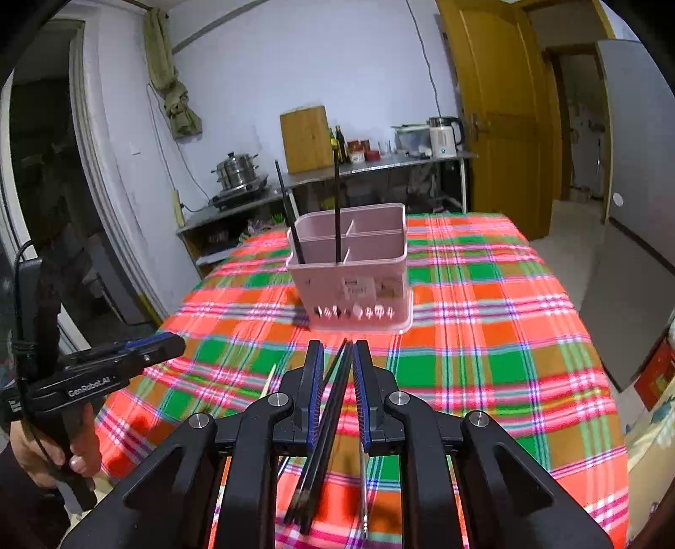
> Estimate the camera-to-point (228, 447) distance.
I'd estimate 63 mm.
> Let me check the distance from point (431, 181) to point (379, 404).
Straight line: 1844 mm.
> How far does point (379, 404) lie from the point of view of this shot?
Roughly 77 mm.
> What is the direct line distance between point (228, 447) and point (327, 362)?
Just about 260 mm.
